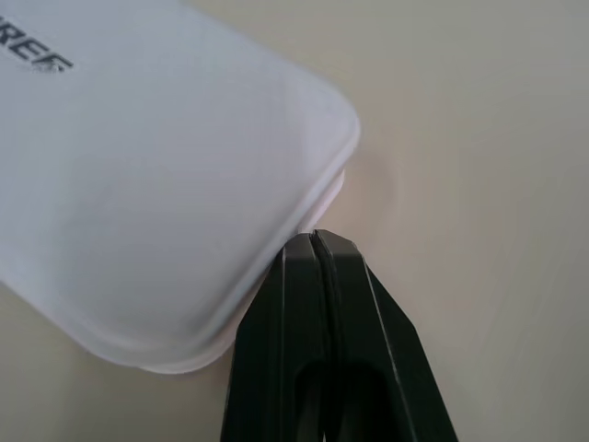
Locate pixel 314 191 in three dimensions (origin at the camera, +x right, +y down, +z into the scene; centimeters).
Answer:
(0.6, -0.7, 9.6)

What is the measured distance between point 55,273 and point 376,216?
0.283ft

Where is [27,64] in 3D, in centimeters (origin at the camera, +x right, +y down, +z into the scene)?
(-8.1, -4.8, 11.0)

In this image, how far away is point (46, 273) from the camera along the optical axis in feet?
0.26

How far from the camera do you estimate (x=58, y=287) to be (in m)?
0.08

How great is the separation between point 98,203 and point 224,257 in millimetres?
34

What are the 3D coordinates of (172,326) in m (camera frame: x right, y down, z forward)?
(-0.025, 0.022, 0.077)

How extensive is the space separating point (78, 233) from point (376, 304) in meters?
0.07

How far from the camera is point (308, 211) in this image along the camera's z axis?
0.09m

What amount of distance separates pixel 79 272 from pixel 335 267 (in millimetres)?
57

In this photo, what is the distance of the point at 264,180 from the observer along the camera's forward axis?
94 millimetres

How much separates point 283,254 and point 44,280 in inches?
2.14

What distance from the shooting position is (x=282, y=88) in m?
0.11

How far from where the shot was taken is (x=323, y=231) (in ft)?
0.25

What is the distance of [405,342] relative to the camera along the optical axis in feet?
0.19

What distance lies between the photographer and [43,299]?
8.0 centimetres

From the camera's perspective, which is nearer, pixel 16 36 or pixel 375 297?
pixel 375 297

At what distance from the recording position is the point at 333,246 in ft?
0.25

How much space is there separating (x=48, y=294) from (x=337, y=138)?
82mm
